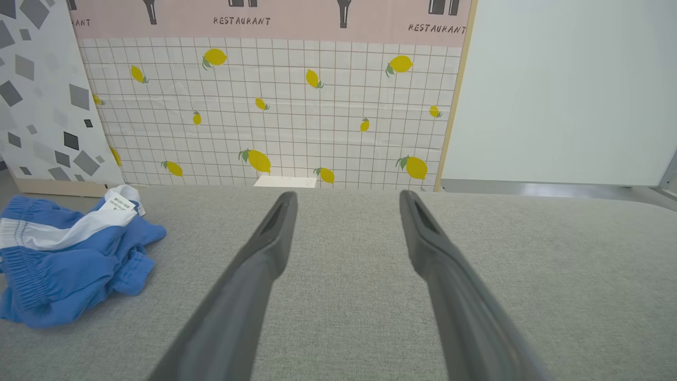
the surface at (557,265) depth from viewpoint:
28.9 cm
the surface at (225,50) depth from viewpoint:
80.2 cm
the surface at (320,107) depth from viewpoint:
87.5 cm
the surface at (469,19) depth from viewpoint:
75.2 cm
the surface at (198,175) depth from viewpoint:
100.3 cm
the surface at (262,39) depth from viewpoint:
78.7 cm
